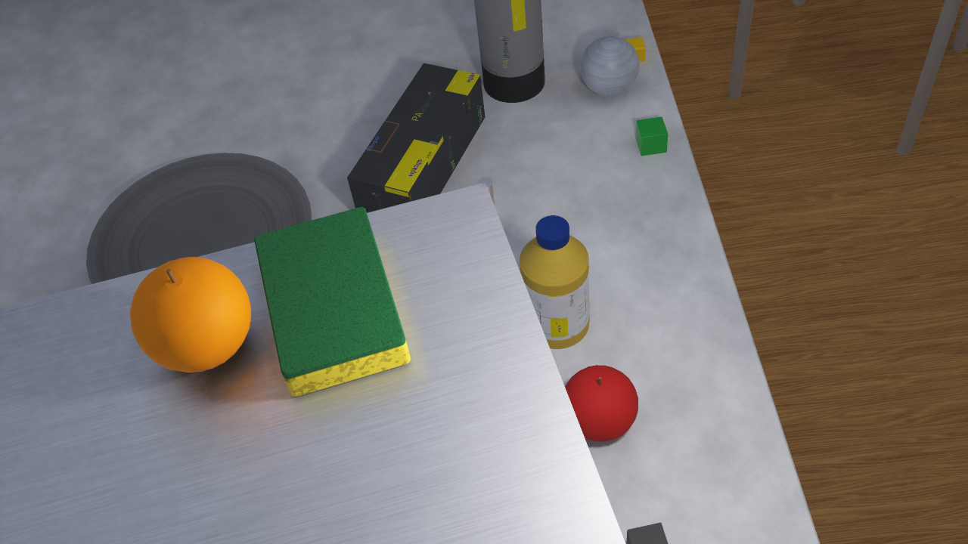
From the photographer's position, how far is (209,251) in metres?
1.101

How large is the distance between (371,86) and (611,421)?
585 mm

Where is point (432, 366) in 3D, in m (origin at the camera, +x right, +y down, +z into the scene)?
(-0.031, 0.057, 0.606)

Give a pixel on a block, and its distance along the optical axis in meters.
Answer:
(651, 136), 1.118 meters

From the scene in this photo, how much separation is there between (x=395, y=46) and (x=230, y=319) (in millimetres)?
787

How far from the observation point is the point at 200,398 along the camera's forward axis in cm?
60.6

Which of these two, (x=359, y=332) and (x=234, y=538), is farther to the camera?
(x=359, y=332)

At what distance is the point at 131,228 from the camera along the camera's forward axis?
112.6 cm

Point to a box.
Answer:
(420, 140)

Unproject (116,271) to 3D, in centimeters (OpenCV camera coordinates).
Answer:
(-39.8, 0.0, 108.4)

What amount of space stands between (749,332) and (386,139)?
43.5 cm

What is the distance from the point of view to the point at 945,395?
173.9cm

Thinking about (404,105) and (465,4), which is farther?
(465,4)

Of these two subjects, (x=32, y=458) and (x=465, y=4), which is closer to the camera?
(x=32, y=458)

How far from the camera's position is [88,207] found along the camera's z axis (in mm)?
1166

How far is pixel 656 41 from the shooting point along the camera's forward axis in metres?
2.399

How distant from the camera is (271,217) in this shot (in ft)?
3.681

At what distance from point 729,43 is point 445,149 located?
1.462 metres

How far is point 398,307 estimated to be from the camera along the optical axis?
636 mm
